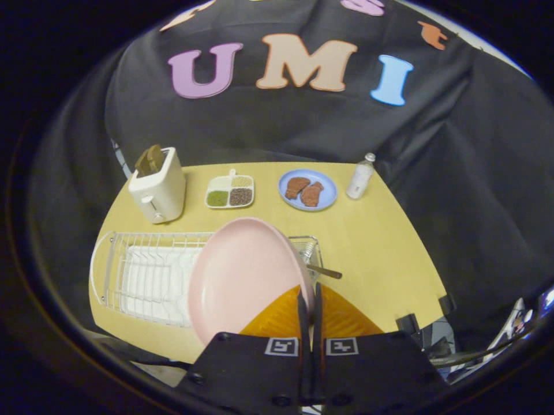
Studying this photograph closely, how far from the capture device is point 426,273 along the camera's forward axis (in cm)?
42.7

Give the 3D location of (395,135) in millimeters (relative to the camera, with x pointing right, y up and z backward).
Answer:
(540, 411, -712)

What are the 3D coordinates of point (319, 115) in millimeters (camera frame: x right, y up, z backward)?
(159, 441, -685)

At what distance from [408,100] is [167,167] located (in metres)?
0.977

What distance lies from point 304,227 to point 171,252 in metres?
0.404

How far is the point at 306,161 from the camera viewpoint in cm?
88.2

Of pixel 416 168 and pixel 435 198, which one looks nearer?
pixel 435 198

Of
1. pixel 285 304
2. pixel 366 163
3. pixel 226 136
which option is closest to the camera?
pixel 285 304

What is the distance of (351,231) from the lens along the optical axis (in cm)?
54.3

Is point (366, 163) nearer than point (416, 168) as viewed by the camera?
Yes

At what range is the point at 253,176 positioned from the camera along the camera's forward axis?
70.9 centimetres

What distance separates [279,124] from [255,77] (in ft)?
0.874

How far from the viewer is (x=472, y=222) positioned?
471 mm

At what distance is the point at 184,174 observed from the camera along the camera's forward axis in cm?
72.4

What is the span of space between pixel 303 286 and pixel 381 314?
42.7 cm

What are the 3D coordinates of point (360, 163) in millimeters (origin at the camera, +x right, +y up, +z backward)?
(260, 165, -542)

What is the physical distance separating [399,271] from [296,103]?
0.783m

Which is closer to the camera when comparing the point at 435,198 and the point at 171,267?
the point at 171,267

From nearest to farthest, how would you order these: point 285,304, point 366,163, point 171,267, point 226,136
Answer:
point 285,304 < point 171,267 < point 366,163 < point 226,136

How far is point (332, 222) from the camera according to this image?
0.565m

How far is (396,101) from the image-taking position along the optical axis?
572 millimetres

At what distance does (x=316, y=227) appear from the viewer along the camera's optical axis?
55.3cm

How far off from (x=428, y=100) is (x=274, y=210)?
0.891 m
